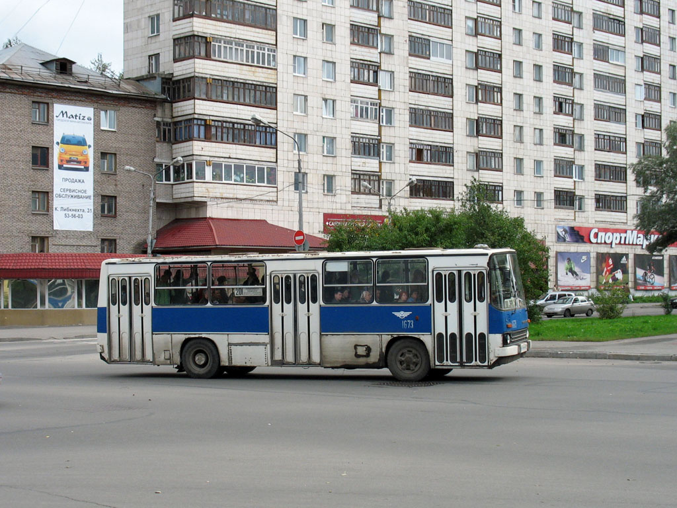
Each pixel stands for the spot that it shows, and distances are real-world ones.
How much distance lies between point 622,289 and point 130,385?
26391 mm

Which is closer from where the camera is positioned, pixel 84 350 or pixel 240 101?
pixel 84 350

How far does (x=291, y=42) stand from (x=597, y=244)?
34.1 meters

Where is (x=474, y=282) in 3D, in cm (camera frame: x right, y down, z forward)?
(268, 55, 1722)

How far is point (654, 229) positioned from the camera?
4897 centimetres

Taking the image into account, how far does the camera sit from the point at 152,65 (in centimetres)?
5238

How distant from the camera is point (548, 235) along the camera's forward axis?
6956 centimetres

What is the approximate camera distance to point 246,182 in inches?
2023

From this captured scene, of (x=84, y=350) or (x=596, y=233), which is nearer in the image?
(x=84, y=350)

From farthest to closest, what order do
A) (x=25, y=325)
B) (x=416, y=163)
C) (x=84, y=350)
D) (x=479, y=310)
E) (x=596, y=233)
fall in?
(x=596, y=233), (x=416, y=163), (x=25, y=325), (x=84, y=350), (x=479, y=310)

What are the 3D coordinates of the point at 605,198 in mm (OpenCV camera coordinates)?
(22727, -4703, 74312)

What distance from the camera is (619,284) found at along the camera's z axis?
3991cm

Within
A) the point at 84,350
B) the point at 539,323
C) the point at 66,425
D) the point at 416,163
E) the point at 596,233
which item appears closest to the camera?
the point at 66,425

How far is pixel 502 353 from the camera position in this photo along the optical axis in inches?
663

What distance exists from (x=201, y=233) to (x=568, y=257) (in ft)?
114

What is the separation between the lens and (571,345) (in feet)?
83.4

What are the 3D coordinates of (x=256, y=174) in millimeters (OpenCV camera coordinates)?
(-4850, -4693, 51812)

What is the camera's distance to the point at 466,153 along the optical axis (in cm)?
6397

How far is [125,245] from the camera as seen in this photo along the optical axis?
50562 millimetres

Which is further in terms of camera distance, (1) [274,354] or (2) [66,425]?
(1) [274,354]

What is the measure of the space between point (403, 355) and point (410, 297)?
1.18 meters

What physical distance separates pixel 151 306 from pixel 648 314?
119 ft

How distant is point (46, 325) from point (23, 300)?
1.78 m
